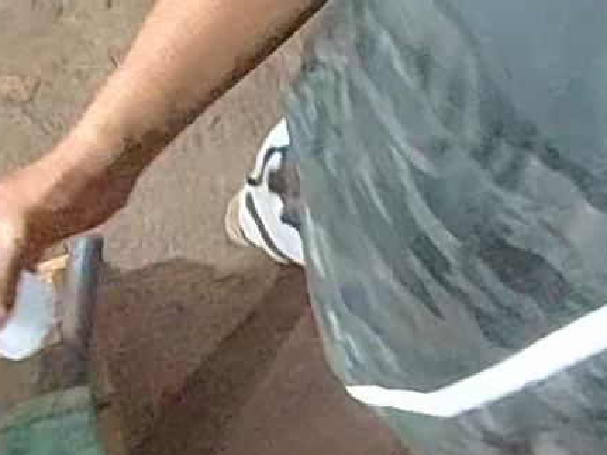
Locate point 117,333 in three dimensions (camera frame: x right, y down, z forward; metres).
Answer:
(-0.305, 0.172, 1.372)

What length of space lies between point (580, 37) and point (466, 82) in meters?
0.03

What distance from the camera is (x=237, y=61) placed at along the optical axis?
494 mm

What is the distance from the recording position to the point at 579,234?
0.25m

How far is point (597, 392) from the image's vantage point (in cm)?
30.9

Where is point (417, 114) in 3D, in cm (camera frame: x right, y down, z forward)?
(3.3, -3.4, 26.0)

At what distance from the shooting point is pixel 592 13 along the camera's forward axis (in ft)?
0.68

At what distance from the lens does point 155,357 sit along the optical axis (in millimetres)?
1379

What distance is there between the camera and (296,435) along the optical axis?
136.9 cm

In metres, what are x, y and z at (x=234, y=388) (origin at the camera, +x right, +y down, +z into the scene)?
(-0.115, 0.254, 1.381)

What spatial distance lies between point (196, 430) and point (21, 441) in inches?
33.41

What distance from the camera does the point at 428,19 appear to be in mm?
234

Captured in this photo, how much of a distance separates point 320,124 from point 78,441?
10.96 inches

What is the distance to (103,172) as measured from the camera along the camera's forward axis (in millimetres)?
501

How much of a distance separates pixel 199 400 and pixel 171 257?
0.23m

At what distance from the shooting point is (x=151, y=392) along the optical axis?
1356 millimetres
